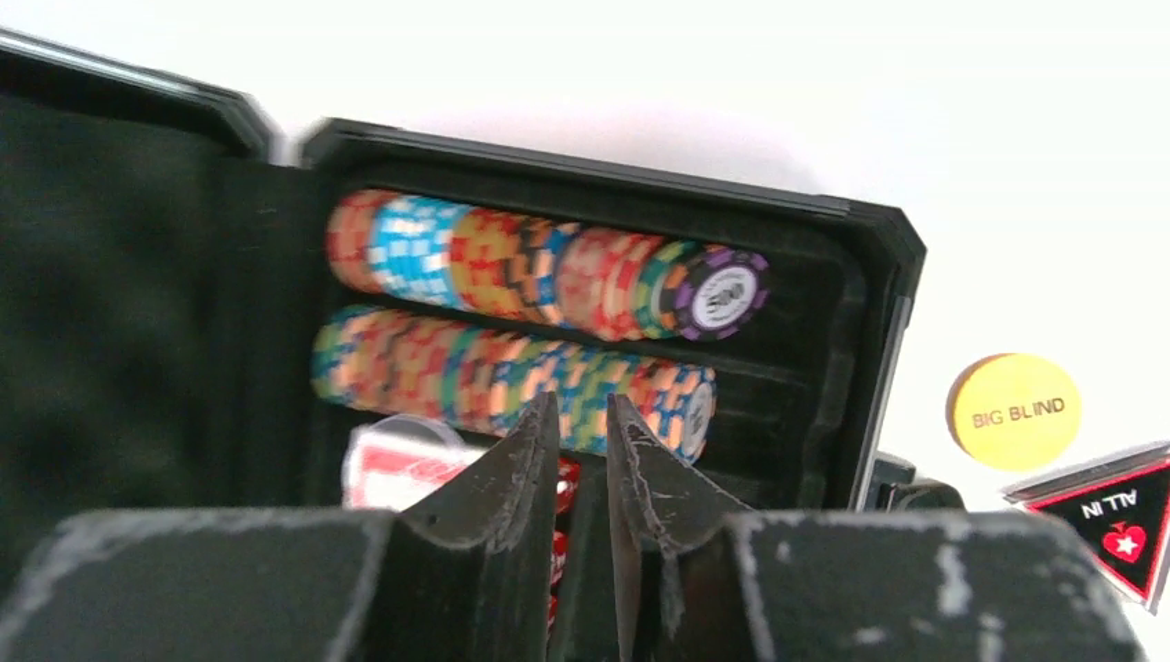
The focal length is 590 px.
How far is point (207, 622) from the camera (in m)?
0.031
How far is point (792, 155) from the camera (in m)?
0.236
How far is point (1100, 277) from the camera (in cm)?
22.8
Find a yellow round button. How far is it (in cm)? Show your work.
Position in the image: (1013, 403)
Opposite edges: (948, 412), (1081, 412)
Apparent size = 1081 - 948 = 133 px
Real size ≈ 5.0 cm
Distance = focal length × real size / apparent size = 590 × 5.0 / 133 = 22.2 cm
